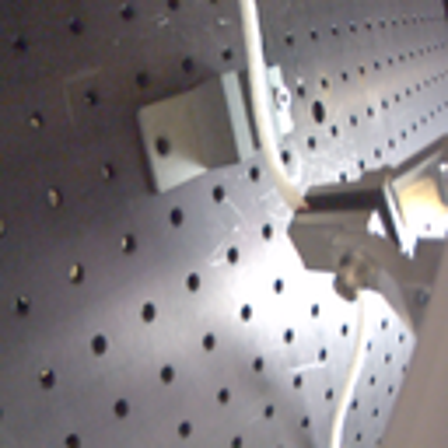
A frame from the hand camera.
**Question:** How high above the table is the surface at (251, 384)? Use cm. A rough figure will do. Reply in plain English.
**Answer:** It's 0 cm up.

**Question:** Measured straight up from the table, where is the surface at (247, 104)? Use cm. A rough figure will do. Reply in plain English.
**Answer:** It's 2 cm up.

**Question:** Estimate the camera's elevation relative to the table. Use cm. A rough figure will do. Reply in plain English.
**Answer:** It's 15 cm up.

